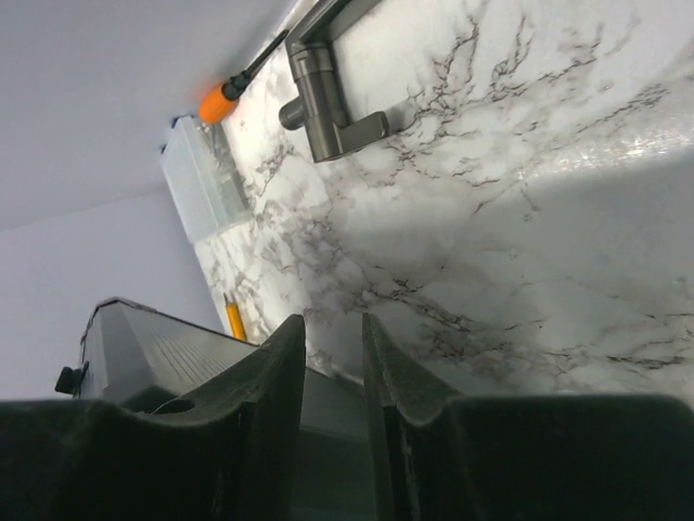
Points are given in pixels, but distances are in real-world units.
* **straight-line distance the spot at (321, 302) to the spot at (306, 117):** 20 centimetres
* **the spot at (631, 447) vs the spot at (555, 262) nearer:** The spot at (631, 447)
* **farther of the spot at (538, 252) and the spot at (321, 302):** The spot at (321, 302)
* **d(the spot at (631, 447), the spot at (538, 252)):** 19 centimetres
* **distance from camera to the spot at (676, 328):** 16 centimetres
